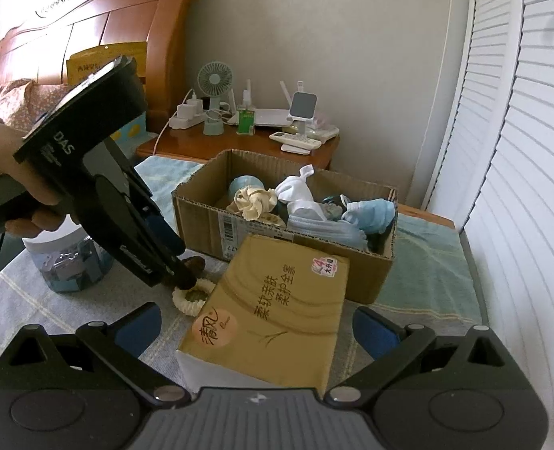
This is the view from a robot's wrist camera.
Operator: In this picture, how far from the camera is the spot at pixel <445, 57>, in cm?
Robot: 67.2
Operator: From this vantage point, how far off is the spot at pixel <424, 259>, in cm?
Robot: 34.1
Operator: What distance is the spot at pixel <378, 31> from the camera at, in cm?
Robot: 71.6
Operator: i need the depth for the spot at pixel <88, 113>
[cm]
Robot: 12.3
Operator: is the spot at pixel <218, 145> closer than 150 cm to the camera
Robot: yes
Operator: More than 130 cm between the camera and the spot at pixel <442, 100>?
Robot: no
